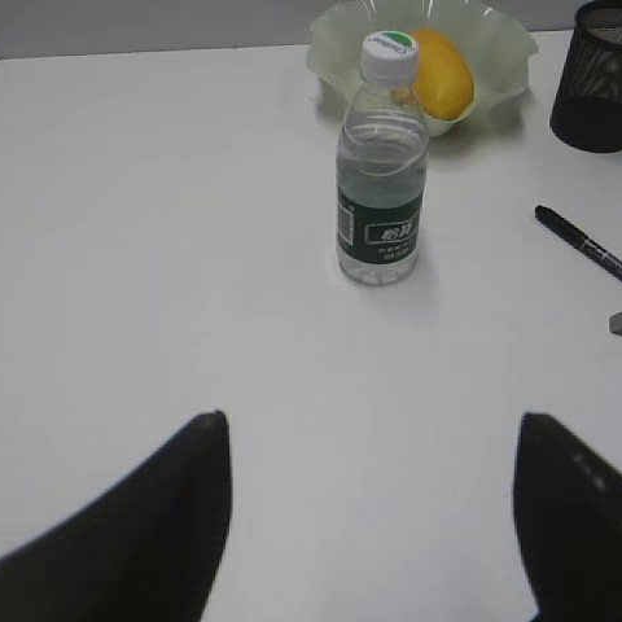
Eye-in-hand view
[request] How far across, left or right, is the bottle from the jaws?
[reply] 12 mm right.
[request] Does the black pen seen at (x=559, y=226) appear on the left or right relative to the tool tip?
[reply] Right.
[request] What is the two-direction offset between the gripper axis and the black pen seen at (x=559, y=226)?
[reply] 152 mm right, 57 mm down.
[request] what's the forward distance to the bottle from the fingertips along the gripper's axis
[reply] 282 mm.
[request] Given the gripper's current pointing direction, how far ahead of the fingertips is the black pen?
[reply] 381 mm.
